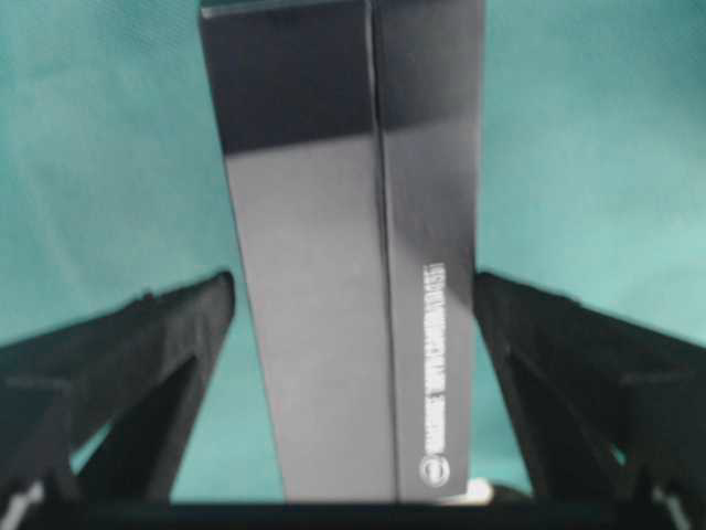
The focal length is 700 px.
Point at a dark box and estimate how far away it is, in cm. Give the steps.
Location: (354, 253)
Endpoints: (241, 250), (475, 250)
Span in pixels = 475 − 241 = 234 px
Real span ≈ 5.2 cm
Depth = focal length × real span ÷ span in pixels = 700 × 5.2 ÷ 234 = 15.6 cm
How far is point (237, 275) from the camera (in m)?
0.250
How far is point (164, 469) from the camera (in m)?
0.126
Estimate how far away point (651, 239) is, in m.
0.276
